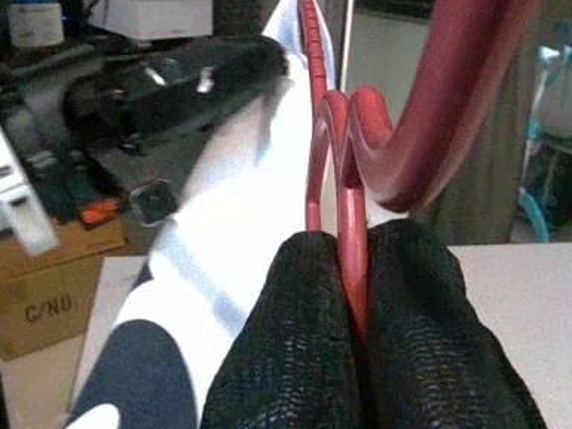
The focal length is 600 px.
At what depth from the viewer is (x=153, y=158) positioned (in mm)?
209

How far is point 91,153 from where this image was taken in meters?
0.191

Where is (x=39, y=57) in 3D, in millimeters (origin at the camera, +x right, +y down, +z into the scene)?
(-78, -50, 187)

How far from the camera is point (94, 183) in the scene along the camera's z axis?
193 mm

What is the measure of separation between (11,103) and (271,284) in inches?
5.50

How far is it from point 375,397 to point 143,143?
0.488 feet

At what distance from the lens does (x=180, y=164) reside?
21.7 cm

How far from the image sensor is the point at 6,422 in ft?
2.131

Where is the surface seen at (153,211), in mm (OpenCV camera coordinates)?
(-40, -1, 181)

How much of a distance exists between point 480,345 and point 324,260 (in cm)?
2.3

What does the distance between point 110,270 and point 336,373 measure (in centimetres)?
40.3

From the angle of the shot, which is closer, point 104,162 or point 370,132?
point 370,132

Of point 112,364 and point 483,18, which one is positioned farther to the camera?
point 112,364

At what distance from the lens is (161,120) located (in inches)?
7.71

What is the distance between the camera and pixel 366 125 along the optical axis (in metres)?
0.071

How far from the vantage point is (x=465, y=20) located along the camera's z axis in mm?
51

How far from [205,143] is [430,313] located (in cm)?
16.2

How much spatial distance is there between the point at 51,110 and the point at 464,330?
6.10 inches

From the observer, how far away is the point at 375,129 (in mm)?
69

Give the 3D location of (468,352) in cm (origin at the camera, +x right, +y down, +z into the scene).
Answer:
(1.9, 1.4, 6.3)
